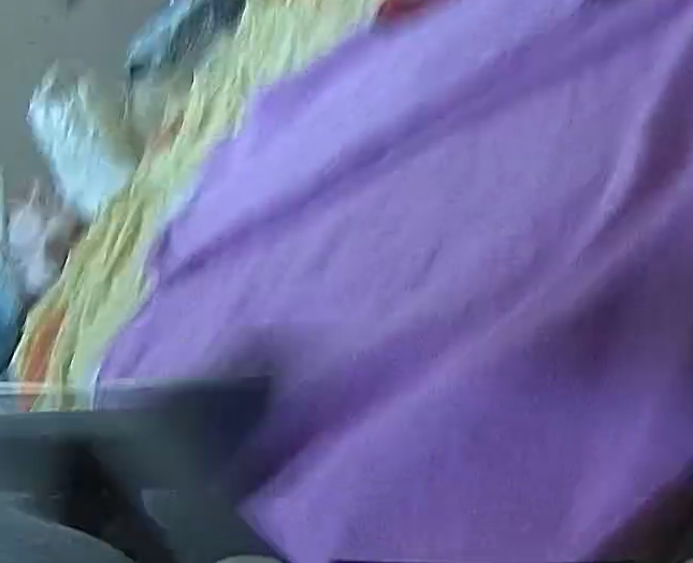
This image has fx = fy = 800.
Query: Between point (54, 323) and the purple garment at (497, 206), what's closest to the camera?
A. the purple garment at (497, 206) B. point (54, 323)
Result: A
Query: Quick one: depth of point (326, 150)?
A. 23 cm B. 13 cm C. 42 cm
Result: C
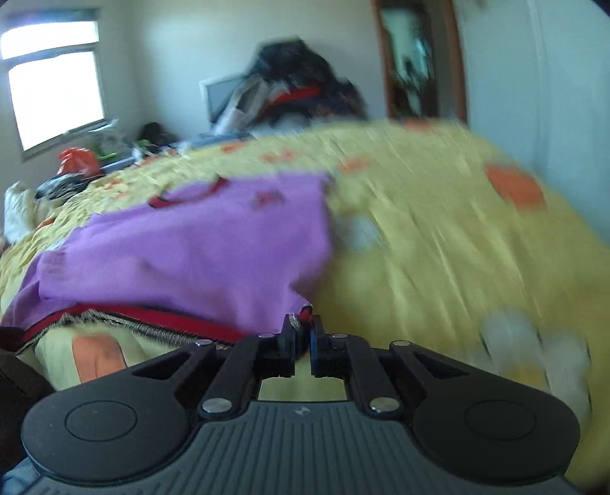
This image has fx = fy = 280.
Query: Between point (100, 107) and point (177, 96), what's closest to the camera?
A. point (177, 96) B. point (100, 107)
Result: B
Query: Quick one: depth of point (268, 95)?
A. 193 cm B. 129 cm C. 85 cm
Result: A
